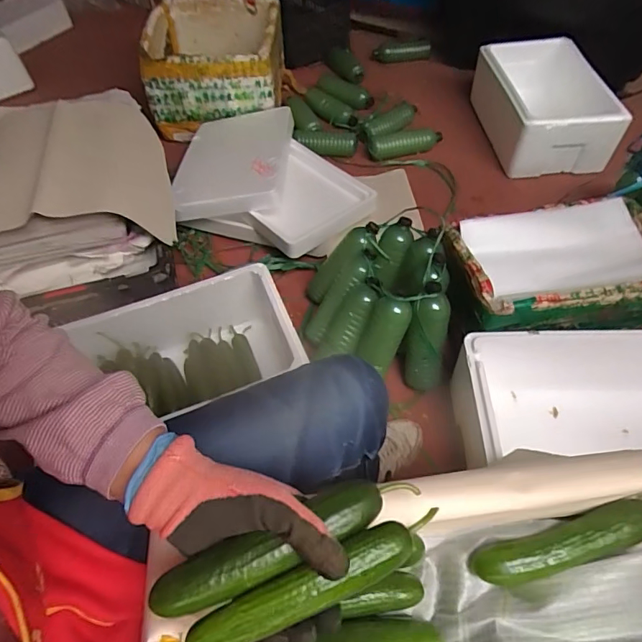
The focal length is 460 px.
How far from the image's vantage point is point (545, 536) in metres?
0.415

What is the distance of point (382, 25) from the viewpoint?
1721mm

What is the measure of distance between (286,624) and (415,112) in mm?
1614

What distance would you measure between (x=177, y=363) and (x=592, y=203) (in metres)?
0.971

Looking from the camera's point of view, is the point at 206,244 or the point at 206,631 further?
the point at 206,244

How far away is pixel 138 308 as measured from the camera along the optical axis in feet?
2.977

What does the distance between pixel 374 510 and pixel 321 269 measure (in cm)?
78.3

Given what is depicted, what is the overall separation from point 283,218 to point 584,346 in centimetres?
70.6

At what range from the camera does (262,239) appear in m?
1.143

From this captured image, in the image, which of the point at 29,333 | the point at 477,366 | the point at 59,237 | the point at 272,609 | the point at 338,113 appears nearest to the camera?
the point at 272,609

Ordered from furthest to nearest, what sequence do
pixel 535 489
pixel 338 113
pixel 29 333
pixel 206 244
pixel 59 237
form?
pixel 338 113 → pixel 206 244 → pixel 59 237 → pixel 535 489 → pixel 29 333

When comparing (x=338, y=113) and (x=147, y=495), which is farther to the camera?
(x=338, y=113)

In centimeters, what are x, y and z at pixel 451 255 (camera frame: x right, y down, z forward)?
(26.7, -13.4, 93.6)

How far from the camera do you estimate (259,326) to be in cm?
101.0

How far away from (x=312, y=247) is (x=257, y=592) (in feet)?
3.006

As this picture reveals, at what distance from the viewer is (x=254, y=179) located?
112.9 centimetres

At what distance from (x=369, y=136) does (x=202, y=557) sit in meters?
1.284

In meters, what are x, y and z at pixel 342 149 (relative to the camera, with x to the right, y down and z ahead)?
(0.065, -0.514, 1.371)

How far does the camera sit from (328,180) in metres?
1.190

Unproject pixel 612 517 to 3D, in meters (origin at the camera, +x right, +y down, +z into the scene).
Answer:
(0.261, 0.176, 0.411)

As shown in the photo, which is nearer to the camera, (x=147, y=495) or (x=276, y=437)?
(x=147, y=495)

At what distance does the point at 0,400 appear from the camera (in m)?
0.334

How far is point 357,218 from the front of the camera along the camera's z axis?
1151 millimetres
